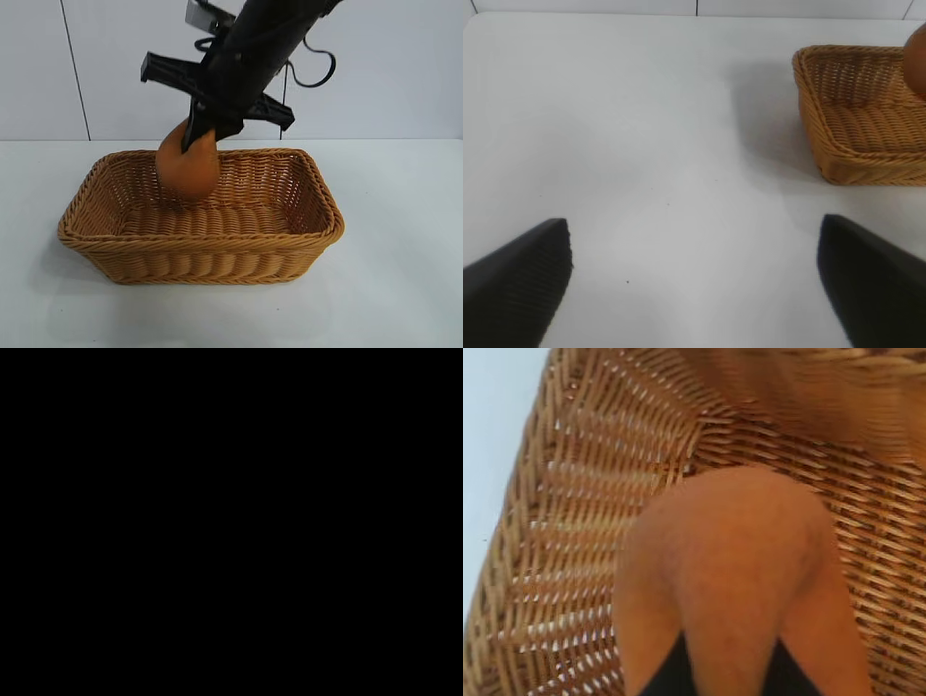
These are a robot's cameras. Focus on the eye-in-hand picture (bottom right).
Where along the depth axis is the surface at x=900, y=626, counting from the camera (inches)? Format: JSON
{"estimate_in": 9.1}
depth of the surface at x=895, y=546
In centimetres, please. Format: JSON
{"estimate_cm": 23.5}
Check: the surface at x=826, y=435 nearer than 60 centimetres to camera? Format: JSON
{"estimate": true}
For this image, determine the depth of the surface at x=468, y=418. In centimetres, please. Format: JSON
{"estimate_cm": 35.4}
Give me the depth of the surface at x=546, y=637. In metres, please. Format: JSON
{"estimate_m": 0.247}
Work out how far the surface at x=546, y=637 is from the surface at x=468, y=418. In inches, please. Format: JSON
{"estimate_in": 6.7}
